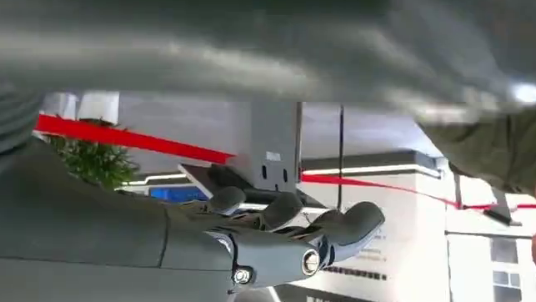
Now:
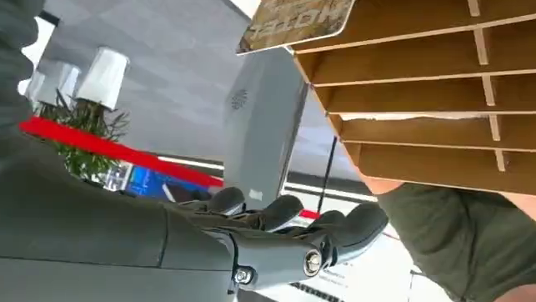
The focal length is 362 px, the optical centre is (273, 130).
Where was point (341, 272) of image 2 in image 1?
[375, 247]
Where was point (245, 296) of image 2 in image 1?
[281, 290]
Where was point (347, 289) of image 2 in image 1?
[385, 261]
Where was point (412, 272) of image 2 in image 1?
[446, 233]
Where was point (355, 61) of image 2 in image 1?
out of view
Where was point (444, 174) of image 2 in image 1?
out of view
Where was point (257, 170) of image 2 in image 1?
[269, 132]
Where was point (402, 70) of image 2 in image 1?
out of view
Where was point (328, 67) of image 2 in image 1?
out of view
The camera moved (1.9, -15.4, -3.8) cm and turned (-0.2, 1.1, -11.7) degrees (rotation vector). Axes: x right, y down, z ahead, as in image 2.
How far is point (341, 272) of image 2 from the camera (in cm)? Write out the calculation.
Same point in image 1: (375, 247)
Lens distortion: small
With the camera's turn undone = (375, 247) rotated by (0.2, -1.1, 11.7) degrees = (342, 263)
Parallax in y = 263 - 272 = -9 px, too small to triangulate
Depth by eye ≈ 522.8 cm
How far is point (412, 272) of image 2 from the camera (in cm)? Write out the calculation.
Same point in image 1: (446, 233)
Lens distortion: small
With the camera's turn undone = (446, 233) rotated by (0.2, -1.1, 11.7) degrees = (413, 263)
Parallax in y = 263 - 272 = -9 px, too small to triangulate
Depth by eye ≈ 549.5 cm
